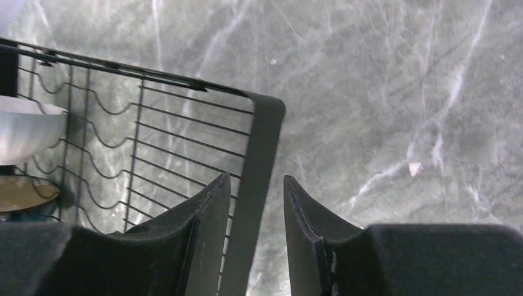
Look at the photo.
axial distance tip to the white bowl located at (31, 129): 0.122 meters.
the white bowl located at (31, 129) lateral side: Left.
